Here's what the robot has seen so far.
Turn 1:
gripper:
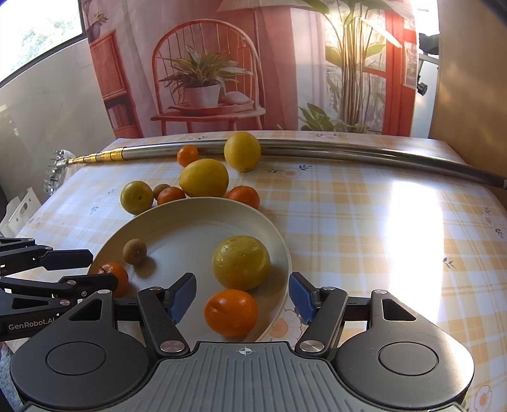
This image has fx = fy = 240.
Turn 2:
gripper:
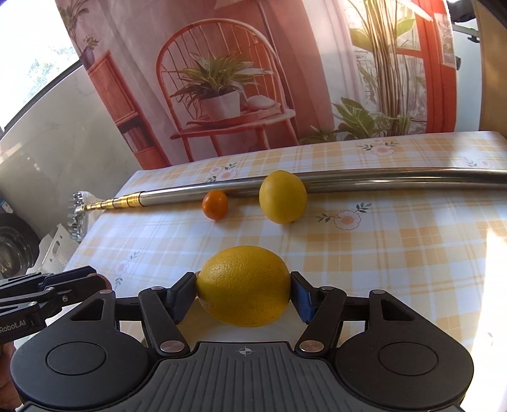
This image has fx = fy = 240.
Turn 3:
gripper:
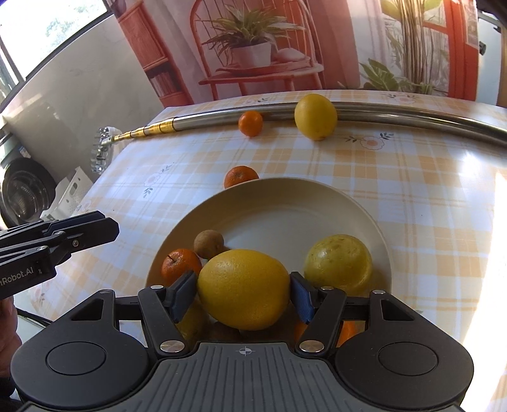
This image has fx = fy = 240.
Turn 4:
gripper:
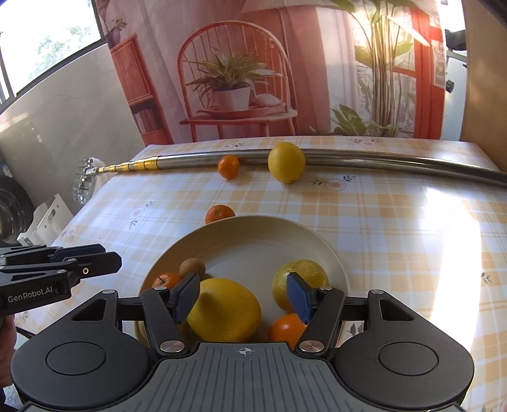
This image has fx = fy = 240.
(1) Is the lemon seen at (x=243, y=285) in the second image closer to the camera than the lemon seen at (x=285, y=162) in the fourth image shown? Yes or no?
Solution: Yes.
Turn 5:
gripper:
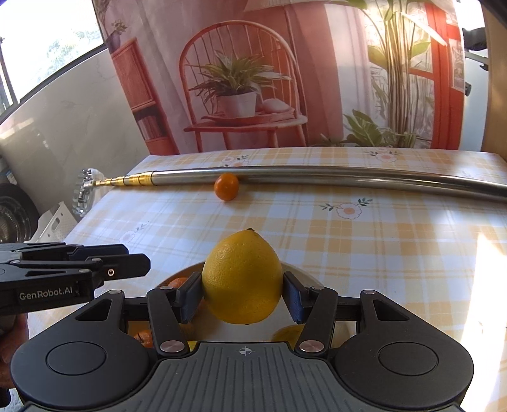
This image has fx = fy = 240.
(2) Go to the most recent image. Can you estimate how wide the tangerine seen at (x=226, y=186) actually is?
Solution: 37 mm.
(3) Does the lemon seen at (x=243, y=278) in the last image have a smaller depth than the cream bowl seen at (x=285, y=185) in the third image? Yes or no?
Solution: Yes.
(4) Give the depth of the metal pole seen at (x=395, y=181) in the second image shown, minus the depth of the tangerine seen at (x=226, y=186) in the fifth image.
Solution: -93 mm.
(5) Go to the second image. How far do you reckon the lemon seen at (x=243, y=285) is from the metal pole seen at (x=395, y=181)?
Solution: 235 mm.
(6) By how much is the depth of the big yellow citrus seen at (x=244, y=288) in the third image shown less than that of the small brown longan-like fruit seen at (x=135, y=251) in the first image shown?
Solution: 108 mm.
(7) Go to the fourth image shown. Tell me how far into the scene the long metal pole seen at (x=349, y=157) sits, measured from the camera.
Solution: 332 mm.
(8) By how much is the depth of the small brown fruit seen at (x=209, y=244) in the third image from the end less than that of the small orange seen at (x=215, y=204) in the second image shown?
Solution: 111 mm.
